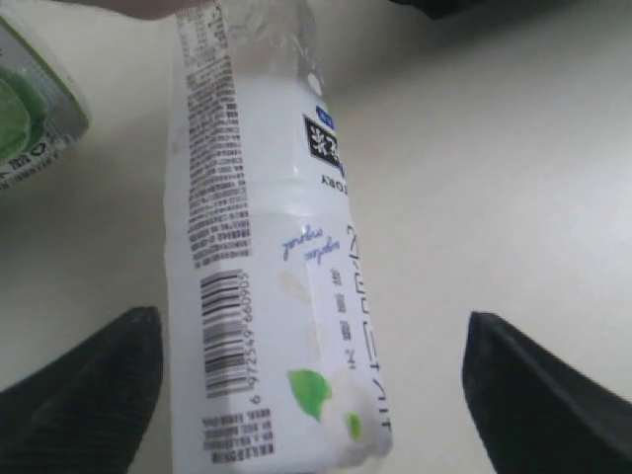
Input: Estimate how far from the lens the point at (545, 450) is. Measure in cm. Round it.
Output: It's 8 cm away.
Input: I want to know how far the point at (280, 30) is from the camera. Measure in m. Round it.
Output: The camera is 0.17 m from the point at (280, 30).
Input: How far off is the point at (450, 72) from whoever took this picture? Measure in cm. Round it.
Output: Maybe 24 cm.
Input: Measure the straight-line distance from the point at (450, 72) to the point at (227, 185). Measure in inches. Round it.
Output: It comes to 6 in.
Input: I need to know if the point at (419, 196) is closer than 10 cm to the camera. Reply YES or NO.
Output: NO
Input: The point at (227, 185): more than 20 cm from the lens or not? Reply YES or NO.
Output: NO
